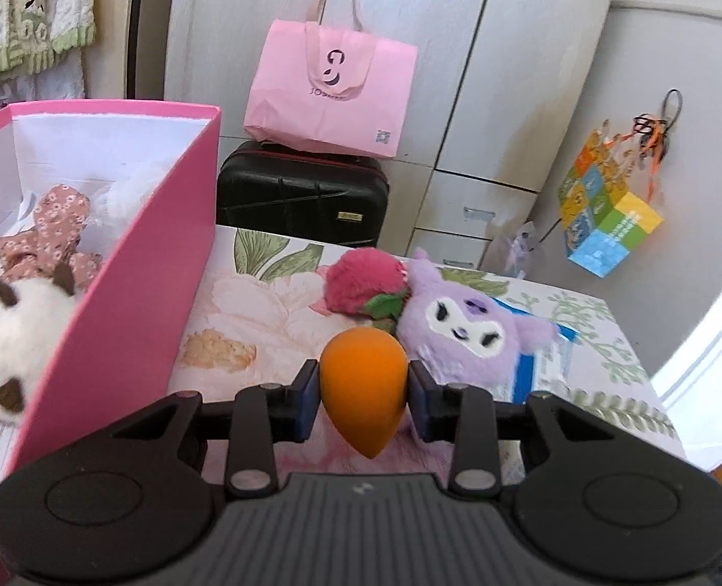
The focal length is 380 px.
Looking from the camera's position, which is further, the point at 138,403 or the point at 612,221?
the point at 612,221

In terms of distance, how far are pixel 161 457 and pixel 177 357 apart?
15.9cm

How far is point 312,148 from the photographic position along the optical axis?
0.72 metres

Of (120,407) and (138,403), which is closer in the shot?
(120,407)

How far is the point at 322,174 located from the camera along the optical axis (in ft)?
2.36

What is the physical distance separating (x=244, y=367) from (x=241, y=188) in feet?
1.85

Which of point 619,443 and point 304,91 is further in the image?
point 304,91

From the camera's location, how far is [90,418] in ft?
0.30

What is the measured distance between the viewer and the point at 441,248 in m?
1.10

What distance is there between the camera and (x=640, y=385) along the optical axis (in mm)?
279

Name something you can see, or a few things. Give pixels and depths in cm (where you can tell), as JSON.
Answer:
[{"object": "orange teardrop sponge", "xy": [362, 383], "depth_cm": 13.3}, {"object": "pink bag", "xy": [330, 96], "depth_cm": 67.5}, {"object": "purple plush", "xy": [469, 333], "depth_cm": 21.0}, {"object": "white furry toy", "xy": [16, 338]}, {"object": "pink fluffy ball", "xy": [364, 284], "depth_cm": 23.4}, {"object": "black suitcase", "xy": [300, 194], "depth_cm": 70.7}]

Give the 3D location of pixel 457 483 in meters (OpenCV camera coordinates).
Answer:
(0.017, 0.034, 0.061)

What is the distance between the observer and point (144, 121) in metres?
0.22

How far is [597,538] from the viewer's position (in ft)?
0.14

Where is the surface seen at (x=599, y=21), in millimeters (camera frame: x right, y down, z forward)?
(614, -688, 649)

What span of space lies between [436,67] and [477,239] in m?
0.52

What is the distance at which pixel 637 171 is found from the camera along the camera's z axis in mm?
563

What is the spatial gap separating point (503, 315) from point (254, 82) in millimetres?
670
